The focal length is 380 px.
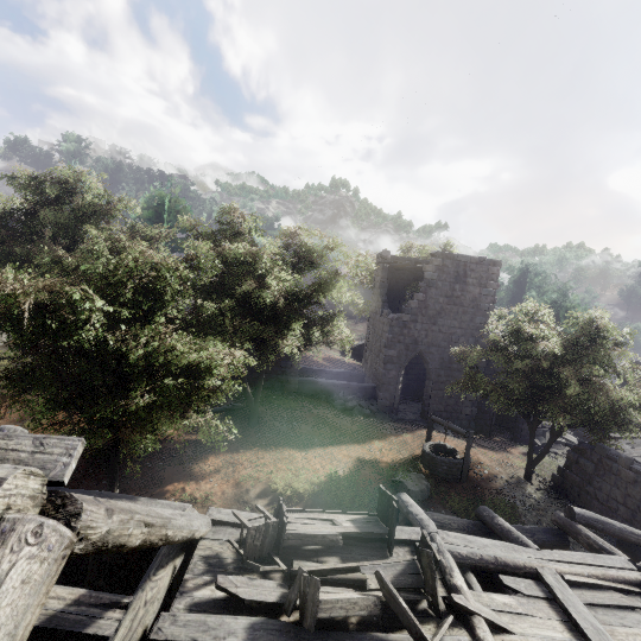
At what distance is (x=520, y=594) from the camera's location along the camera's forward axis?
6.55 meters

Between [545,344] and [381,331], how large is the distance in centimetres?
1043

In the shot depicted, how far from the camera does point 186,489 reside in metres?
12.0

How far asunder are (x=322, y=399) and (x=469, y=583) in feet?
49.5

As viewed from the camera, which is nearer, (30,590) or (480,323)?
(30,590)

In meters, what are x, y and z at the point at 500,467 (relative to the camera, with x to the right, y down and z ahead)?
(7.76, 6.32, 15.69)

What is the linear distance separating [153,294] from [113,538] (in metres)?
7.00

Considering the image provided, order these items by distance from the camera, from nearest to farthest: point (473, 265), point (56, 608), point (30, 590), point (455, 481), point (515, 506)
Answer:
point (30, 590) < point (56, 608) < point (515, 506) < point (455, 481) < point (473, 265)

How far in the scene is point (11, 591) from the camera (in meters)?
2.09

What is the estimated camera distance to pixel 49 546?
7.58ft

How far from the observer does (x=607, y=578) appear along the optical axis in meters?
7.07

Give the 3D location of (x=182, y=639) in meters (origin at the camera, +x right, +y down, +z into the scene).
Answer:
(-1.72, 4.03, 4.81)

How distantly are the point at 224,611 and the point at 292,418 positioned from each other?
38.6ft

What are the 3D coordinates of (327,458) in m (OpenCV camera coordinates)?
(0.29, 5.23, 14.17)

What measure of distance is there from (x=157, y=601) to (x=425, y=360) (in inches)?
714

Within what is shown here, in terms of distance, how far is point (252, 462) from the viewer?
1342 centimetres

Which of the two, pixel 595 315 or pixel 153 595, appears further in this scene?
pixel 595 315

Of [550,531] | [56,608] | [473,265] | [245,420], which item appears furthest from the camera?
[473,265]

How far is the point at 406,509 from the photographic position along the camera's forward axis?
29.8ft

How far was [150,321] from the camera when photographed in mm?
9634

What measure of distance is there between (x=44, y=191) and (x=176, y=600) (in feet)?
53.1

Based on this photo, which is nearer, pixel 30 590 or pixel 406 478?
pixel 30 590

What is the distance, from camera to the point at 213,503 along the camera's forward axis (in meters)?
11.6
